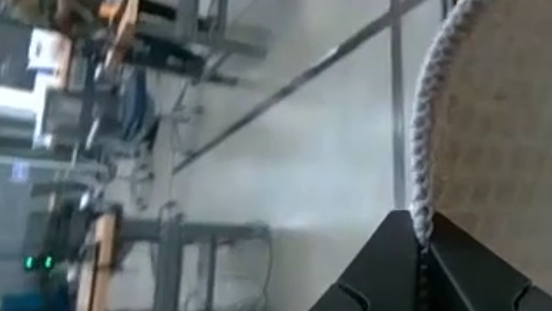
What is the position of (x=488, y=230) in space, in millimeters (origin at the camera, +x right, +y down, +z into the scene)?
(44, 16, 112)

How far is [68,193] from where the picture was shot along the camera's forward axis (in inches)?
144.22

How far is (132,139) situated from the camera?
3.882m

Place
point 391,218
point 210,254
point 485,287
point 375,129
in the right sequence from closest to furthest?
1. point 485,287
2. point 391,218
3. point 375,129
4. point 210,254

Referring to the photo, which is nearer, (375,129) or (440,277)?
(440,277)

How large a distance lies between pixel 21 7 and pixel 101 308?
193.5cm

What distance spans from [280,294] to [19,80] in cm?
216.3

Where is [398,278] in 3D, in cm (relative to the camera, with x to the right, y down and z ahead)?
(1.6, 1.6, 7.3)

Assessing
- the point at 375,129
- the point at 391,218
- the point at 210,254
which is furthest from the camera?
the point at 210,254

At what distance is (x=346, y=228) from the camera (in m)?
2.191

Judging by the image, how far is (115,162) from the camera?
3874 mm

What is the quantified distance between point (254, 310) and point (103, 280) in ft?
2.261

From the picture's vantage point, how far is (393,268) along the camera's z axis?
76 mm

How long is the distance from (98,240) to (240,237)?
2.062 ft

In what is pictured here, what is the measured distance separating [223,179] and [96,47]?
3.472ft

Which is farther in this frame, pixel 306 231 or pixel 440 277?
pixel 306 231

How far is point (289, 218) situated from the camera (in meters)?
2.694

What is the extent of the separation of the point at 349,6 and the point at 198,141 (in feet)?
5.626

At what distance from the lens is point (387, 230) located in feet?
0.296

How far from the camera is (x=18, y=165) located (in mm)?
3651

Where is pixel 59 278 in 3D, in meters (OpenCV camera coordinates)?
(-1.098, 0.640, 3.175)

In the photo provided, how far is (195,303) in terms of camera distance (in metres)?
2.974

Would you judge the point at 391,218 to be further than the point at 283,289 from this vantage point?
No
